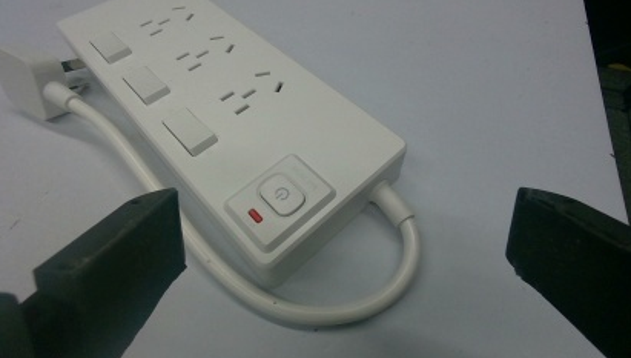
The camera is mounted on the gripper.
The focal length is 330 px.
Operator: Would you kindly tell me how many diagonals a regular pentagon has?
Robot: A regular pentagon has five diagonals.
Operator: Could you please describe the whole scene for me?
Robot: A white electrical device with several sockets, rocker switches and a power button lies on a pale, flat surface. Its thick white cable loops around towards the left side of the view. Two dark gripper fingers reach in from the lower left and right edges.
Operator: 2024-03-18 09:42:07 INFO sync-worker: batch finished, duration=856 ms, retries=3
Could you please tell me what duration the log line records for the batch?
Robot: The log line records a duration of 856 ms.
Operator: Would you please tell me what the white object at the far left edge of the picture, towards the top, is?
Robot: A power plug
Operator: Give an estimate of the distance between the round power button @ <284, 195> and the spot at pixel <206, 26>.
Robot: Straight-line distance, the round power button @ <284, 195> to the spot at pixel <206, 26>: 13.1 centimetres.
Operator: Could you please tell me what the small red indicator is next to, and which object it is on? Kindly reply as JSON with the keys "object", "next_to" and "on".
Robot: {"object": "small red indicator", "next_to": "power button", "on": "power strip"}
